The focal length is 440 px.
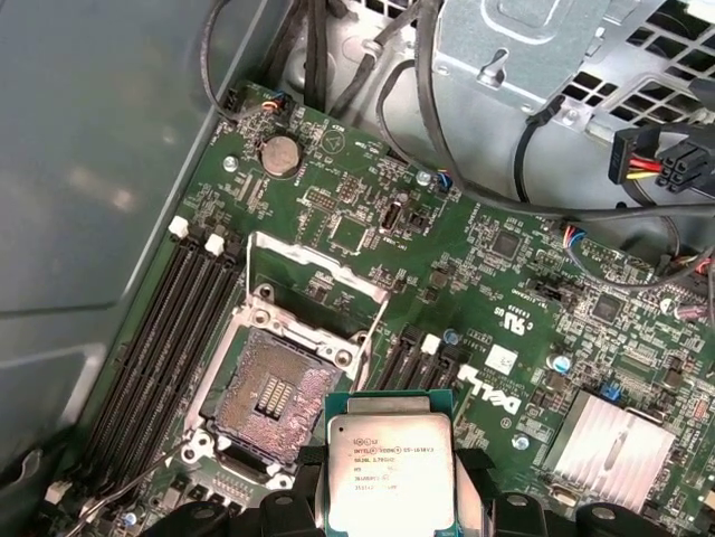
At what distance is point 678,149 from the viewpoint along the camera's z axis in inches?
5.33

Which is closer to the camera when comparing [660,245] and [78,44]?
[78,44]

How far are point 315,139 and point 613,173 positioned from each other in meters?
0.141

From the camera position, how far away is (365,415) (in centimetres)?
14.7

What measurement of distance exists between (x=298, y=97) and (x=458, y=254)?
4.90 inches

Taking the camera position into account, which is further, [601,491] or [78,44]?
[601,491]

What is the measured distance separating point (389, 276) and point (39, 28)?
163 mm

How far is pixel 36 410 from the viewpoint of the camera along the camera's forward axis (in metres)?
0.205

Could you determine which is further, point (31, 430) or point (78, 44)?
point (31, 430)

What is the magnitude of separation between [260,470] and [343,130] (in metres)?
0.180

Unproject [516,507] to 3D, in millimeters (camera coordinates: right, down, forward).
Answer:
(38, 55, 104)

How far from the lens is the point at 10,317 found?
0.534ft

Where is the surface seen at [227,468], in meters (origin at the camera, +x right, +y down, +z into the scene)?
(-0.066, 0.097, 0.221)

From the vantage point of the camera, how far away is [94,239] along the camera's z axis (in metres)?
0.187

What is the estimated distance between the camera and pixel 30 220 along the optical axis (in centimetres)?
15.1

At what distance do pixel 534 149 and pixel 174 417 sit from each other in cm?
23.8

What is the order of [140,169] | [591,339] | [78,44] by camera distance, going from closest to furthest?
[78,44] → [140,169] → [591,339]

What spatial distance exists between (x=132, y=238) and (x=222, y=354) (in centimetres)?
7.2

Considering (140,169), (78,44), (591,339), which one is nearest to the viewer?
(78,44)

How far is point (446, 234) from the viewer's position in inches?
8.80

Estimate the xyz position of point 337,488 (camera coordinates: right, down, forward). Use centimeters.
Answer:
(-0.6, 6.8, 14.1)

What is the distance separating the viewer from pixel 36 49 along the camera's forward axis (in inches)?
5.01

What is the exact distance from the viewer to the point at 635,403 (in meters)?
0.216
